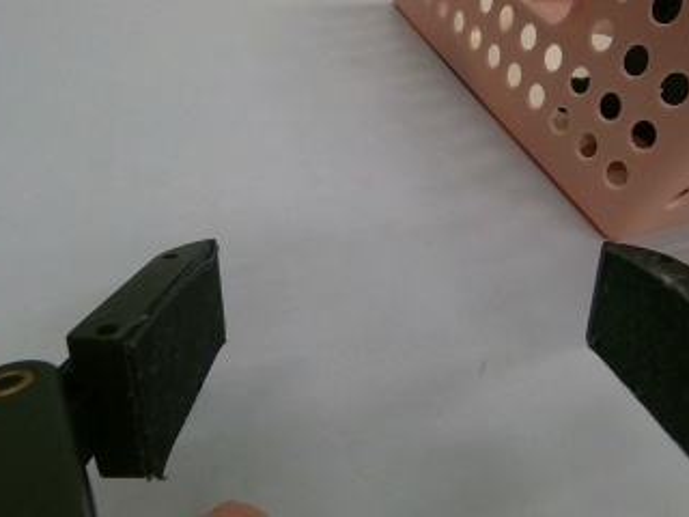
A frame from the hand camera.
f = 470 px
camera-to-surface at (280, 210) distance - 0.18 meters
z offset the surface at (117, 31) from the basket at (647, 130) - 0.10 meters
the surface at (457, 78) z-depth - 0.24 meters
